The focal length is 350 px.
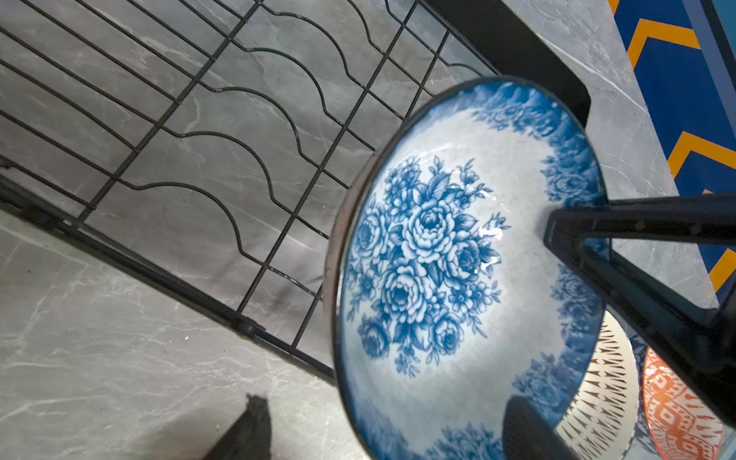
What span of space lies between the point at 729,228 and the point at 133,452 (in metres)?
0.279

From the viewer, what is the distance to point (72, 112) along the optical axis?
0.687 feet

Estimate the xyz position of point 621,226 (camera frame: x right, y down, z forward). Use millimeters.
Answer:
(92, -1, 120)

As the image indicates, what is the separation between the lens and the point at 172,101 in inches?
8.90

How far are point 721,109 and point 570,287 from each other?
50.3cm

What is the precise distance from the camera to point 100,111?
0.214 meters

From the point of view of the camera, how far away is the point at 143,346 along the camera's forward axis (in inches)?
8.21

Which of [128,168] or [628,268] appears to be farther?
[128,168]

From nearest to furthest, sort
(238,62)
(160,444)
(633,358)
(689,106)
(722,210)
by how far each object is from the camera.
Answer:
(722,210), (160,444), (238,62), (633,358), (689,106)

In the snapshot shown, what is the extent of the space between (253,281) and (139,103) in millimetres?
123

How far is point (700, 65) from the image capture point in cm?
43.0

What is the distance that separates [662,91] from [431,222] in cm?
55.3

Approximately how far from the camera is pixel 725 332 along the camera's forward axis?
0.099 metres

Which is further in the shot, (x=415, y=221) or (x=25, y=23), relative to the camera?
(x=25, y=23)

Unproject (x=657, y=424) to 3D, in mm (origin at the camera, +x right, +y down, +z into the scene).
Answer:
(280, 175, 322)

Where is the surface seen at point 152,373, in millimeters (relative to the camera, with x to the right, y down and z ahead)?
(-121, 76, 208)

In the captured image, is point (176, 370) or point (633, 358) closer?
point (176, 370)

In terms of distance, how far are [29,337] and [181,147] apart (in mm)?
121

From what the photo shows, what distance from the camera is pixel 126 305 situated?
208mm

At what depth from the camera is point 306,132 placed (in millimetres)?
253

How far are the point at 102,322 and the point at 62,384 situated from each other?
0.032m

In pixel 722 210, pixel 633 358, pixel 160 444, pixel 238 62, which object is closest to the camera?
pixel 722 210

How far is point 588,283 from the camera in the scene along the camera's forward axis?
0.432 ft
